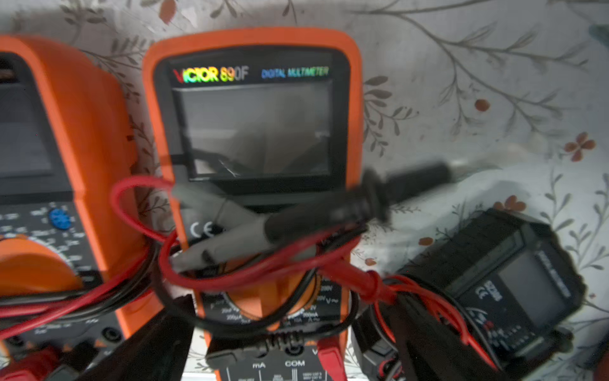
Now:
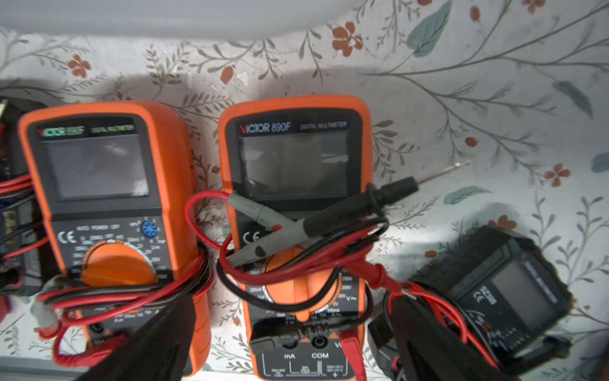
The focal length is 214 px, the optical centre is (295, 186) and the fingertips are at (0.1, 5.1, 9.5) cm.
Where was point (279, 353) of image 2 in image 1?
[246, 363]
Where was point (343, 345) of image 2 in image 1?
[321, 357]
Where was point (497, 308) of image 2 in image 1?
[502, 304]
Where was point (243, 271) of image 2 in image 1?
[193, 276]
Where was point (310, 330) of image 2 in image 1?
[280, 341]
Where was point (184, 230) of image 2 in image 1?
[113, 219]
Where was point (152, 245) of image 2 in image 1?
[68, 239]
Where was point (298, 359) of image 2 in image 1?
[270, 368]
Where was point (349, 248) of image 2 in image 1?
[329, 241]
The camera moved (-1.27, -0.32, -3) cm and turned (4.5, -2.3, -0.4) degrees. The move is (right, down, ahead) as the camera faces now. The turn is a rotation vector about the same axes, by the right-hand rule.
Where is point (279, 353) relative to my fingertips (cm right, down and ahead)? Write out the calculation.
Same point in image 1: (246, 363)
Lens distortion: small
With the camera's turn undone = (246, 363) rotated by (-4.5, 2.3, 0.4) degrees = (250, 391)
Parallax in y = 391 - 353 = 38 px
Pixels from centre = 391 - 186 = 205 px
Depth = (focal length × move down - pixels from centre × move ahead) / parallax = (214 × (-0.32) - 205 × (-3)) / 38 = (-68.48 - (-615)) / 38 = 546.52 / 38 = 14.4 cm
Right of the camera ≈ -1.1 cm
Down from the camera ≈ 10.5 cm
From the fingertips = (right, down, depth) - fingertips = (-1.1, 10.5, 14.4) - (0.1, 5.1, 9.5) = (-1.2, 5.4, 4.9) cm
Between the fingers? no
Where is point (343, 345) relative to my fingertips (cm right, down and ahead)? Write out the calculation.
Same point in image 1: (321, 357)
Lens distortion: small
With the camera's turn undone = (321, 357) rotated by (-4.5, 2.3, 0.4) degrees = (331, 388)
Parallax in y = 388 - 345 = 43 px
Pixels from centre = 388 - 186 = 202 px
Depth = (focal length × move down - pixels from centre × move ahead) / parallax = (214 × (-0.32) - 202 × (-3)) / 43 = (-68.48 - (-606)) / 43 = 537.52 / 43 = 12.5 cm
Right of the camera ≈ 2.8 cm
Down from the camera ≈ 8.7 cm
From the fingertips = (right, down, depth) - fingertips = (2.8, 8.7, 12.5) - (0.1, 5.1, 9.5) = (2.7, 3.6, 3.0) cm
Between the fingers? no
